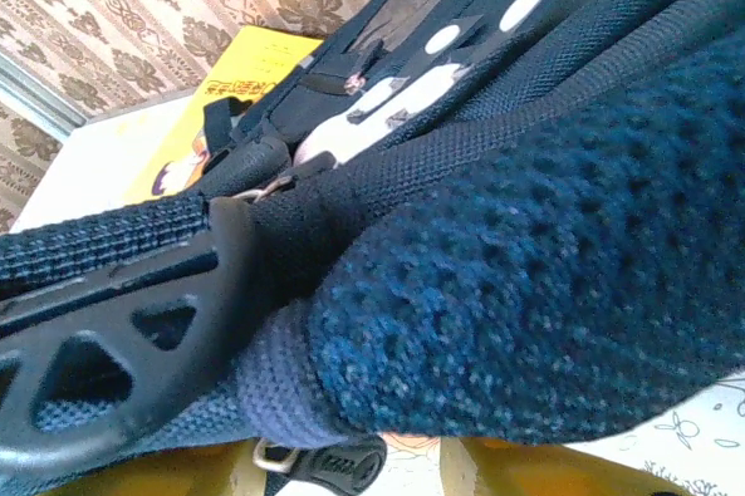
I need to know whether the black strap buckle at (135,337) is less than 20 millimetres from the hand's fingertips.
No.
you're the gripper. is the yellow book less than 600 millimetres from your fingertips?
Yes.
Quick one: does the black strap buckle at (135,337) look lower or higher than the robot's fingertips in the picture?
Higher.
